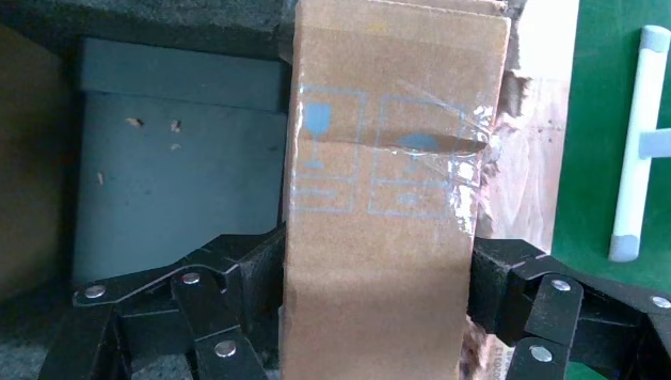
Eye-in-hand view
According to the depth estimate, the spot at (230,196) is 15.9 inches from the camera.
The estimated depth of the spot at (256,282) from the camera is 4.9 inches.
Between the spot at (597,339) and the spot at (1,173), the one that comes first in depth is the spot at (597,339).
